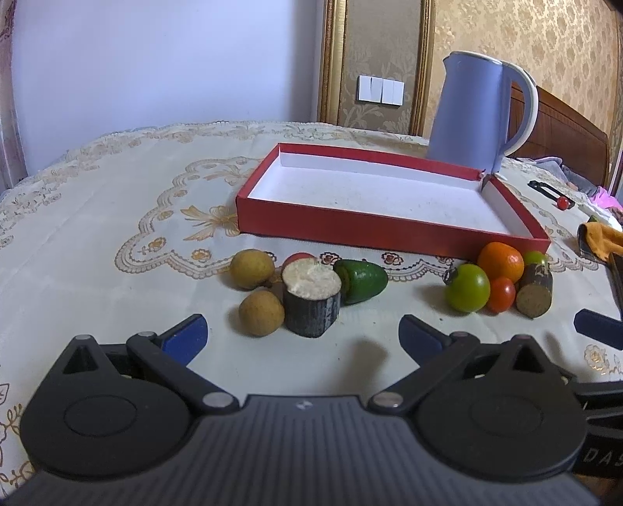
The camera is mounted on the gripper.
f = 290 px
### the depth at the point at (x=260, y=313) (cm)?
15.5 centimetres

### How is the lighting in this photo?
Fairly bright, with soft shadows.

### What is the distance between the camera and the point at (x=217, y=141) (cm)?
50.5 centimetres

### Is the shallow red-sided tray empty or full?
The tray is empty.

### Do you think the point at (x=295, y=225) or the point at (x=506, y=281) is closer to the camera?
the point at (x=506, y=281)

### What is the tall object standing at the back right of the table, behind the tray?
It is a light blue pitcher with a pale handle.

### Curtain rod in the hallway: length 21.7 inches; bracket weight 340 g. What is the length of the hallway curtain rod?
21.7 inches

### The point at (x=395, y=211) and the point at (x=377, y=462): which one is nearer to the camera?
the point at (x=377, y=462)

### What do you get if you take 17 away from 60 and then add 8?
You get 51, because 60 minus 17 is 43 and 43 plus 8 is 51.

